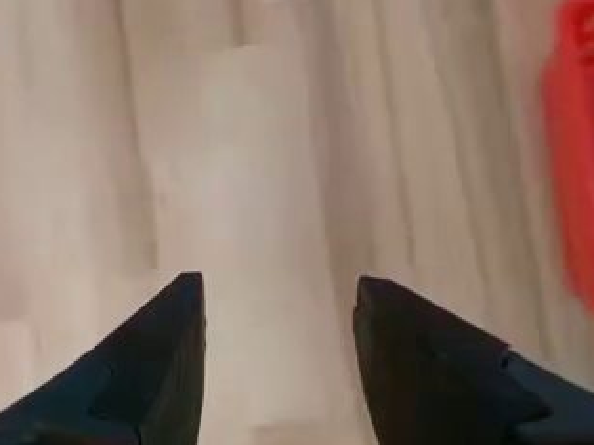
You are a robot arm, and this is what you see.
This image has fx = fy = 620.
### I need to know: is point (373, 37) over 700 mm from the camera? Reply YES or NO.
NO

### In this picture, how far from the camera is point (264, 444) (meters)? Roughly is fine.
Roughly 0.40 m.

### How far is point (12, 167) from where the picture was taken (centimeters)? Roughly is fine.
Depth: 40 cm.

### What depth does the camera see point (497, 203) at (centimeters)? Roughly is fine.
The depth is 40 cm.

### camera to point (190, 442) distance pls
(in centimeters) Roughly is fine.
Somewhere near 9 cm.

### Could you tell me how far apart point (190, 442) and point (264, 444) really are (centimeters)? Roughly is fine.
Roughly 33 cm.

